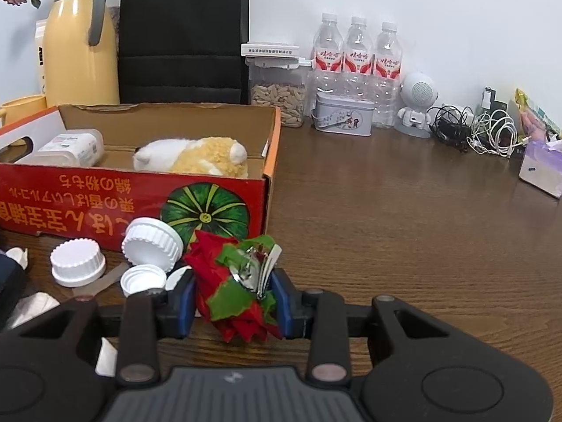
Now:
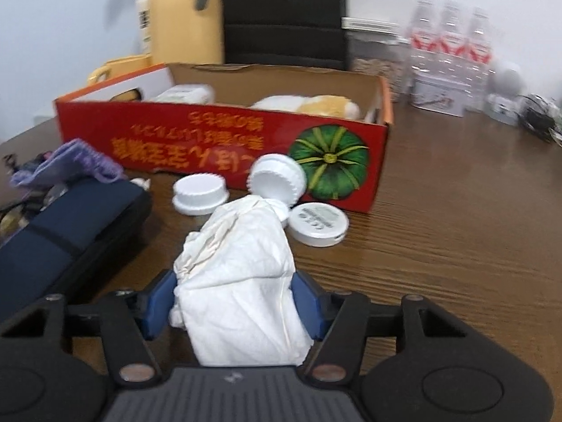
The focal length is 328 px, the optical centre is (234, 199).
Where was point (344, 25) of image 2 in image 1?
[243, 52]
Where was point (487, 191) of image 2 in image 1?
[394, 220]
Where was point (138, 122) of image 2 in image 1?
[14, 185]
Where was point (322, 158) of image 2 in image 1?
[198, 218]
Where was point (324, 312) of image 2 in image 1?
on the gripper
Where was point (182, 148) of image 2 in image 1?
[58, 212]
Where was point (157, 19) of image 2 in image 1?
[52, 56]
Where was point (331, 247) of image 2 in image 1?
hidden
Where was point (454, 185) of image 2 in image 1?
[356, 219]
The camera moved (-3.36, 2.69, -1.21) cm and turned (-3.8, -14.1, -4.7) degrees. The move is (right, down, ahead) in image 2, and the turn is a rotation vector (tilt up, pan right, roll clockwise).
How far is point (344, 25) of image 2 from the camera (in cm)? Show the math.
Match in image 1: (243, 52)
Lens distortion: too large to triangulate
Depth ≈ 48.0 cm
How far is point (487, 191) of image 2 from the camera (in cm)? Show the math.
Match in image 1: (394, 220)
Lens distortion: too large to triangulate
Depth ≈ 25.9 cm
